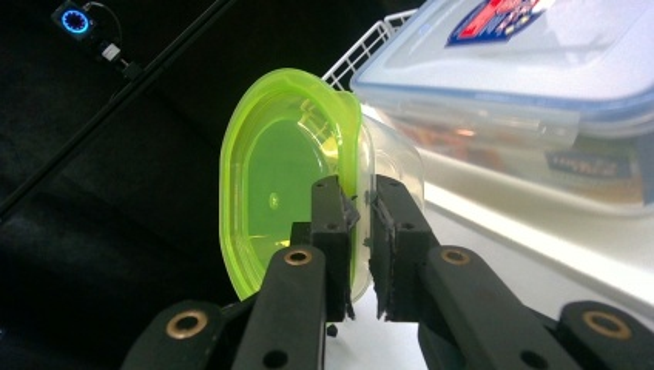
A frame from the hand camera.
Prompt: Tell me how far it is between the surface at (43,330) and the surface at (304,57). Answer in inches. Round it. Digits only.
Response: 51

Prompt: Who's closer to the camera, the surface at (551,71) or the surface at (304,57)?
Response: surface at (551,71)

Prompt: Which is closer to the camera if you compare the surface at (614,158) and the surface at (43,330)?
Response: surface at (614,158)

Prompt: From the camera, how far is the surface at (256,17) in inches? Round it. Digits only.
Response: 45

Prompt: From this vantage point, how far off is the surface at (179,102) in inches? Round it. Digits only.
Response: 45

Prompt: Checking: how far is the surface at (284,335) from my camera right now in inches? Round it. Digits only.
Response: 2

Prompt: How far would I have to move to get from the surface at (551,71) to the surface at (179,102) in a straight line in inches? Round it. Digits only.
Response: 47

